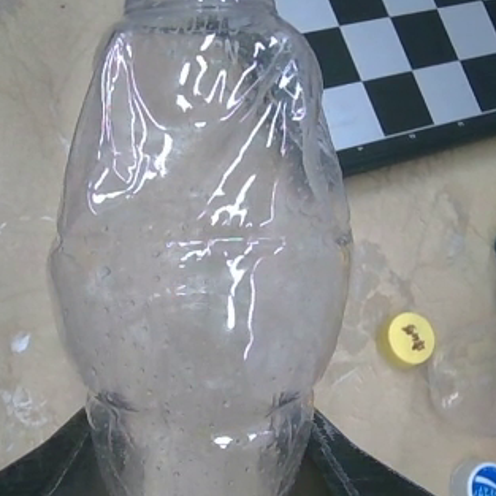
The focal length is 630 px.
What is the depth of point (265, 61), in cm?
9.5
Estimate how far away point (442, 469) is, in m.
0.342
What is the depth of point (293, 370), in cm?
9.6
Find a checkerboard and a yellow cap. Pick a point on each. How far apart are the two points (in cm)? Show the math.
Checkerboard: pixel (441, 56), depth ≈ 37.0 cm
Yellow cap: pixel (409, 336), depth ≈ 34.0 cm
Offset in the image plane ≈ 17.0 cm
Depth offset = 37.0 - 34.0 = 3.0 cm
Total distance = √(offset in the image plane² + depth offset²) = √(17.0² + 3.0²) = 17.3 cm
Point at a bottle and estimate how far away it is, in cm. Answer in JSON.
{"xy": [202, 254], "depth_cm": 8.8}
